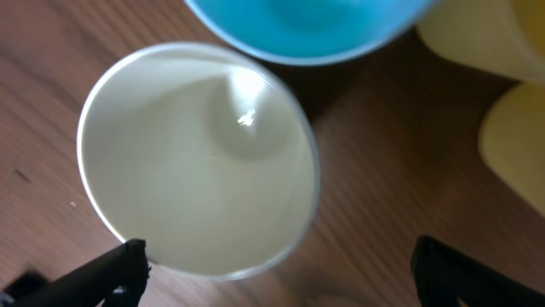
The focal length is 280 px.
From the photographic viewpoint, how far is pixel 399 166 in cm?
16.3

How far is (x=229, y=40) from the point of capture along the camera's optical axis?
6.9cm

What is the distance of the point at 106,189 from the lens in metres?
0.101

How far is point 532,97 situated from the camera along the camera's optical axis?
12.9 cm

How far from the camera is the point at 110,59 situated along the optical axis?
0.163 metres

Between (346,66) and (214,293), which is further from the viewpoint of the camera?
(214,293)

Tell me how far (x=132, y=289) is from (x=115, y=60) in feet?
0.439

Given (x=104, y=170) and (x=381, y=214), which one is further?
(x=381, y=214)

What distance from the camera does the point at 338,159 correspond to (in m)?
0.166

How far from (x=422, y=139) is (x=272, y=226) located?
104 millimetres

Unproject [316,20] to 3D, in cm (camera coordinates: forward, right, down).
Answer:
(14.1, 2.1, -6.9)

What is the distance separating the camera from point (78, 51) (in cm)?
16.4

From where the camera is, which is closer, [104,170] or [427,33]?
[104,170]

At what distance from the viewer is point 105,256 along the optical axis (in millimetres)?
78

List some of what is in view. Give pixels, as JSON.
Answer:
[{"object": "upright white cup", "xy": [196, 158]}]

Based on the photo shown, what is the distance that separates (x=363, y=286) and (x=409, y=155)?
0.098 metres

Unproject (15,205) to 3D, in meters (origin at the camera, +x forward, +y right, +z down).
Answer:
(0.207, -0.196, 0.039)

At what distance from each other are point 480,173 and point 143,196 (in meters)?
0.179
